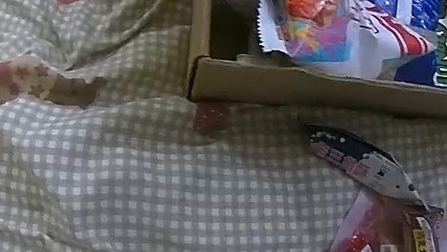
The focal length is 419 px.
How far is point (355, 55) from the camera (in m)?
0.19
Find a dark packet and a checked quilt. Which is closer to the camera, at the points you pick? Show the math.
Dark packet: at (358, 162), depth ≈ 22.9 cm
Checked quilt: at (86, 142), depth ≈ 20.1 cm
Compare the depths: 20.1 < 22.9
Closer: checked quilt
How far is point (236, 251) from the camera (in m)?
0.21
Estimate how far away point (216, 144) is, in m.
0.23
